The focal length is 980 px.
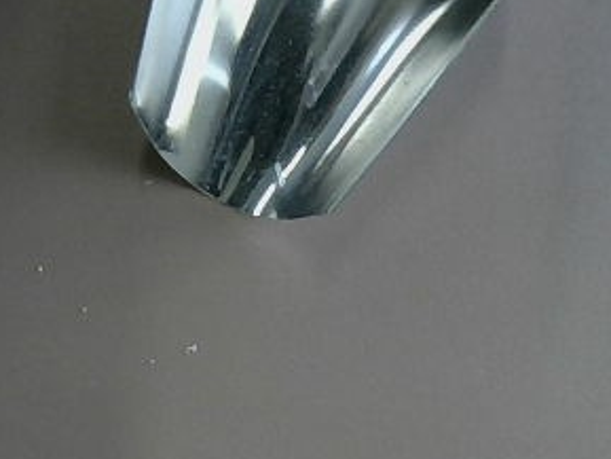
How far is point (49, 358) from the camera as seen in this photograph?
0.309 m

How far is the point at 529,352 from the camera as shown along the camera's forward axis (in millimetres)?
312

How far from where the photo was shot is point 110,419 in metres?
0.308

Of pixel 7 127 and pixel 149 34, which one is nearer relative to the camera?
pixel 149 34

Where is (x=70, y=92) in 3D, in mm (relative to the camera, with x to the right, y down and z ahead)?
(-73, -43, 313)

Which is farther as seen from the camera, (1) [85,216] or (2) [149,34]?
(1) [85,216]

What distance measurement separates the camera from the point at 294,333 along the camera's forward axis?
1.019 feet

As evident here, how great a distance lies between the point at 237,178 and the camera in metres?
0.302

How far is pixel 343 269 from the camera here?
312 millimetres

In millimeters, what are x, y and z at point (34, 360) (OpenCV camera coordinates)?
(-86, 42, 309)

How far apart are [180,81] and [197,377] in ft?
0.301

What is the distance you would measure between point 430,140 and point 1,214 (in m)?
0.137

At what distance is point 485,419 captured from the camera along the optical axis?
0.310m

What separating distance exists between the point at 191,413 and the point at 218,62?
0.109 meters

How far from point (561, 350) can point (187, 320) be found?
12.1 centimetres

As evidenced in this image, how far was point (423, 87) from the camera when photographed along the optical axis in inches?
11.75

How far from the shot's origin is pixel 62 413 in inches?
12.14

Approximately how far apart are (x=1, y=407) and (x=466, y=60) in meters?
0.184

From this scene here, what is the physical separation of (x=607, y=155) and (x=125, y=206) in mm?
155

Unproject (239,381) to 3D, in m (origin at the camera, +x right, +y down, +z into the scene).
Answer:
(-0.021, 0.049, 0.310)

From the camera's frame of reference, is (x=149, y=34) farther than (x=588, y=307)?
No
